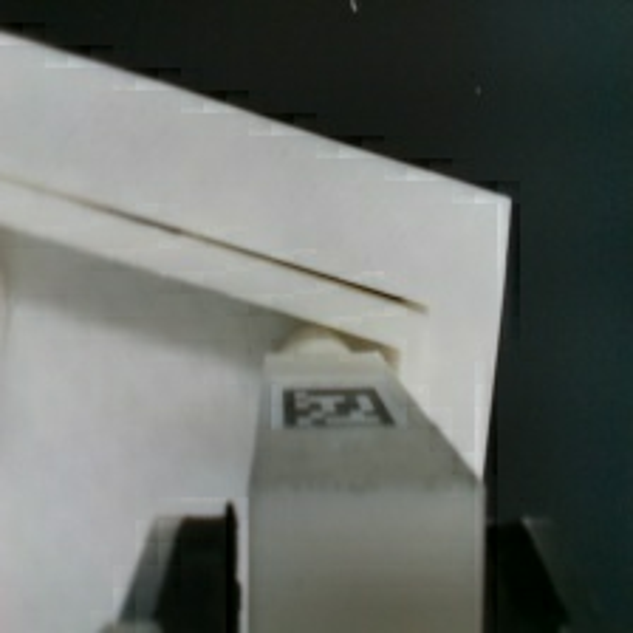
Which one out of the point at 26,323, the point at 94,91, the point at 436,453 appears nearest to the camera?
the point at 436,453

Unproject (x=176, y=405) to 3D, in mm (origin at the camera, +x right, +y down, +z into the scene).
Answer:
(-46, 17, 142)

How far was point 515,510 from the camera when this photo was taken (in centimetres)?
15.5

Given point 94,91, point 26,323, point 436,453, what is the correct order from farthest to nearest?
point 26,323
point 94,91
point 436,453

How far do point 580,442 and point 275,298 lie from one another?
0.368 feet

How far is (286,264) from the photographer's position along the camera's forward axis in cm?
11.9

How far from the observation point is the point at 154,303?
0.460ft

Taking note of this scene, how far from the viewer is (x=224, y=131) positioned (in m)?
0.114

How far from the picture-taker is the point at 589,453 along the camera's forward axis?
0.511 ft

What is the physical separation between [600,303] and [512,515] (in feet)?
0.166

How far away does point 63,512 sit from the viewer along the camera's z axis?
0.142 meters

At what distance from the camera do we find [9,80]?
0.111 m

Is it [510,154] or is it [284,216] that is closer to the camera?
[284,216]

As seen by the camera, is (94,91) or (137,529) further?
(137,529)

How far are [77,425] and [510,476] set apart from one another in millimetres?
143

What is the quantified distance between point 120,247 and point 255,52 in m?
0.055

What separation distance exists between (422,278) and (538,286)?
56mm

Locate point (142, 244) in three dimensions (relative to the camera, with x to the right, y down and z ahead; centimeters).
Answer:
(-4.5, -1.0, 11.4)

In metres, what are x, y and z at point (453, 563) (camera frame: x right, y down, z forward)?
(0.018, 0.019, 0.061)

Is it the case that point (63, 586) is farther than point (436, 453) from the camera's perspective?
Yes

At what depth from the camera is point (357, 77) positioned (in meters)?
0.144

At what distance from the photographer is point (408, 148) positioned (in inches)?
5.76

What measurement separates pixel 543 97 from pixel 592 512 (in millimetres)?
83
